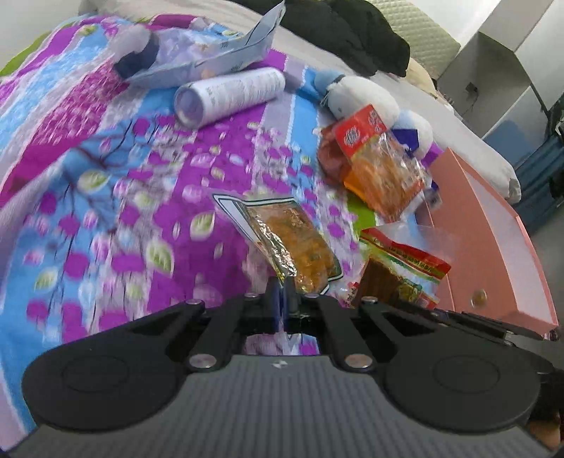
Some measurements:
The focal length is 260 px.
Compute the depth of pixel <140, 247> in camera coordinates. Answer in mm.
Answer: 191 mm
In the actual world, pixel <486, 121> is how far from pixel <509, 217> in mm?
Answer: 1741 mm
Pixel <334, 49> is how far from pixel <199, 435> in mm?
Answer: 796 mm
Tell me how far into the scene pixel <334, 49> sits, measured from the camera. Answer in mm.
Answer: 614 mm
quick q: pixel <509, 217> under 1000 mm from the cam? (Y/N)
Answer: Y
